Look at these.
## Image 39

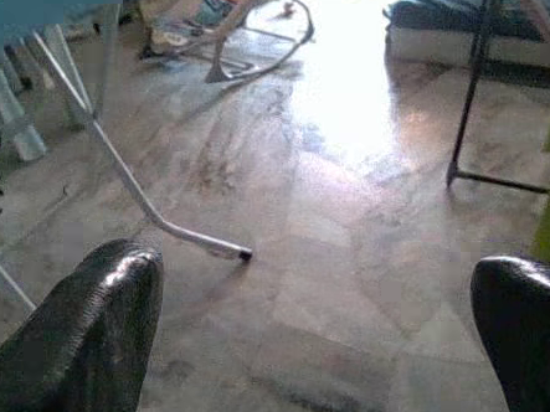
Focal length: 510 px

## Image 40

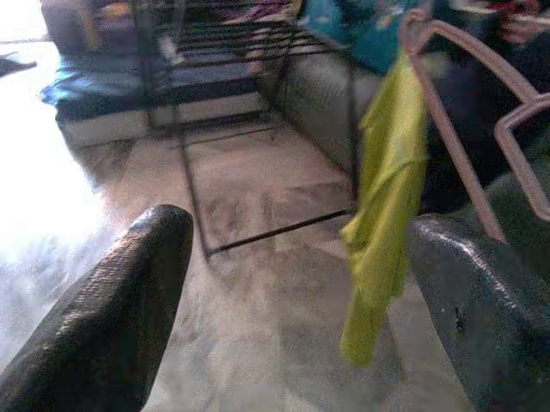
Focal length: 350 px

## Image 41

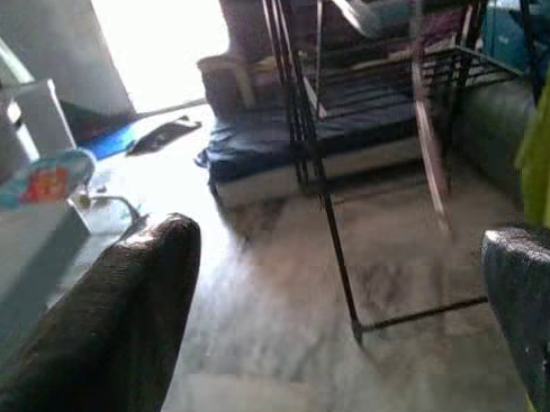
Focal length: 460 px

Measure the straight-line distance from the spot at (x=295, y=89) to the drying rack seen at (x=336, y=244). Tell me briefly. They're about 55.6 cm apart.
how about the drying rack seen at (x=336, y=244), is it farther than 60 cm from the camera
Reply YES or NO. YES.
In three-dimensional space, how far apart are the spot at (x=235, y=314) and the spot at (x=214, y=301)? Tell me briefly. About 9.6 cm, straight-line.
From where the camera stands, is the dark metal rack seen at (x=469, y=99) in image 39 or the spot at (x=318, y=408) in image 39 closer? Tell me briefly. That's the spot at (x=318, y=408) in image 39.
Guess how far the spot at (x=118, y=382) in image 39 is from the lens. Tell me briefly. 7.5 cm, roughly.
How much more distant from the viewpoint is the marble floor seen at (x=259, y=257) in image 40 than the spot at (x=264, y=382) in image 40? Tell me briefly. Estimated 27.5 cm.
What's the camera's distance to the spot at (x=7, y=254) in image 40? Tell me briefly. About 102.4 cm from the camera.
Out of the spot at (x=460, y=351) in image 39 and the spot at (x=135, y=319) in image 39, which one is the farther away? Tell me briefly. I think the spot at (x=460, y=351) in image 39.
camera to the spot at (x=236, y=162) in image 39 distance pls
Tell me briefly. Its depth is about 150.2 cm.
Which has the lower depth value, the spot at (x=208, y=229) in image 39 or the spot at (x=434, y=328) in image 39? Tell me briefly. Pretty sure it's the spot at (x=434, y=328) in image 39.
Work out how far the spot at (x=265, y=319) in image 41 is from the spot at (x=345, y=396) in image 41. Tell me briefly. About 33.9 cm apart.
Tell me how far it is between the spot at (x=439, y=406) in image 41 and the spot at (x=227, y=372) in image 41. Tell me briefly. roughly 50.8 cm
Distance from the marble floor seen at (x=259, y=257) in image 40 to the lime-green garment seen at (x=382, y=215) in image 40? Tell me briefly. approx 64.7 cm
